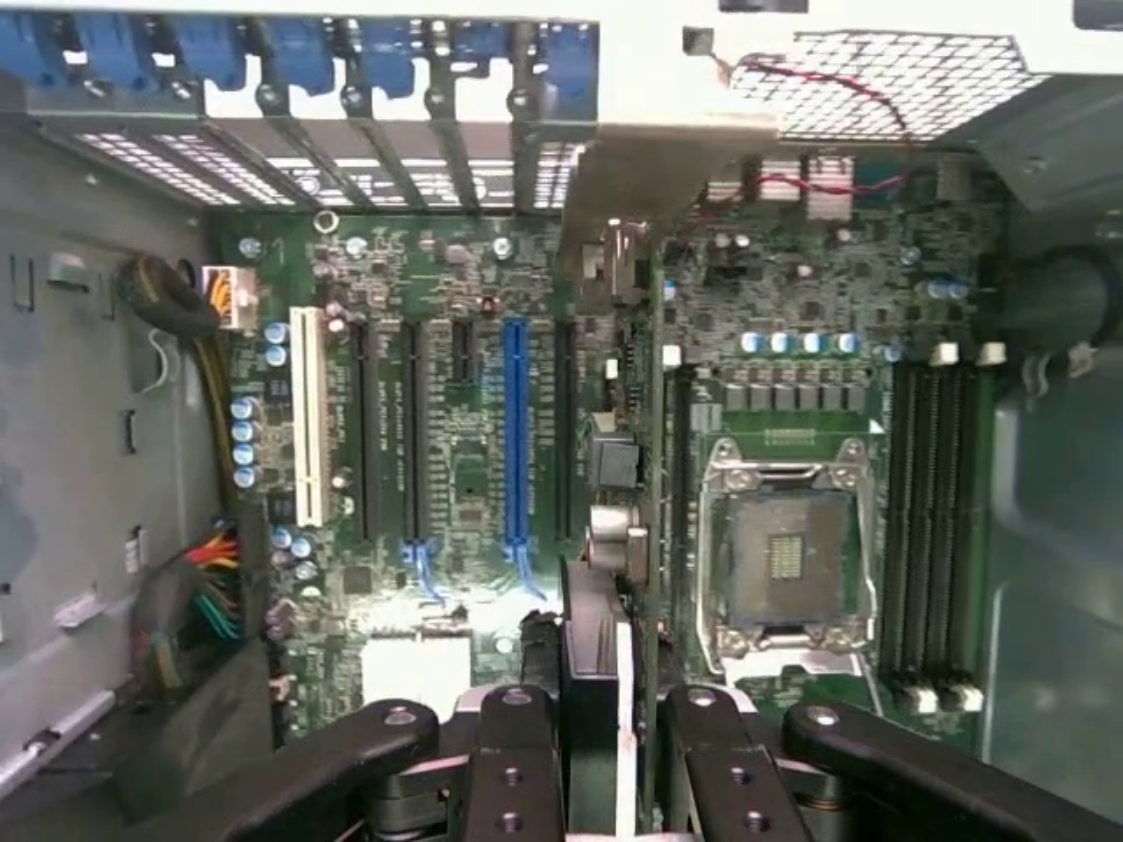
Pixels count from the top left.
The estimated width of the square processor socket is 5 cm.
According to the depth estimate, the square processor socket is 29 cm from the camera.
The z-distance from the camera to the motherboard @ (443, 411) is 28 cm.
